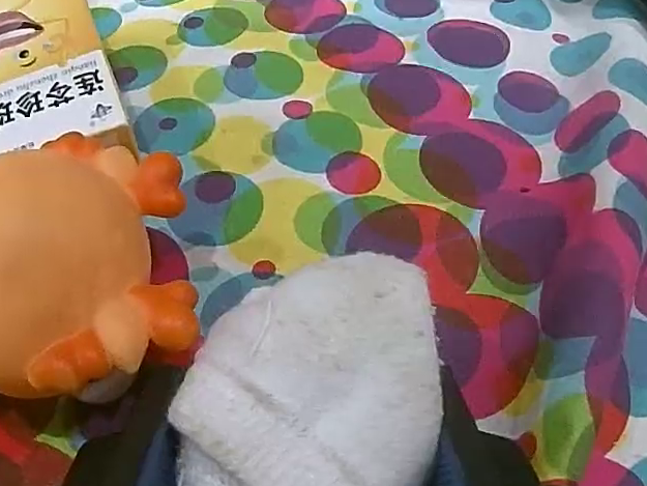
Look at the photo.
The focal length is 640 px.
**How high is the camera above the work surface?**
It's 12.1 cm up.

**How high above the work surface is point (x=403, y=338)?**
Its height is 3.6 cm.

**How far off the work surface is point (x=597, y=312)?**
It's 1.8 cm up.

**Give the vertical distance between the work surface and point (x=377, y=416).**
It's 3.2 cm up.

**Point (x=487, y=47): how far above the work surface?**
Its height is 0.0 cm.

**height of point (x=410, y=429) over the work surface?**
Its height is 3.1 cm.

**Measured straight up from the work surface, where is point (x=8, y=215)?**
It's 4.3 cm up.

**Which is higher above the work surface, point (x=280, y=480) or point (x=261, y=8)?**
Point (x=280, y=480) is higher.

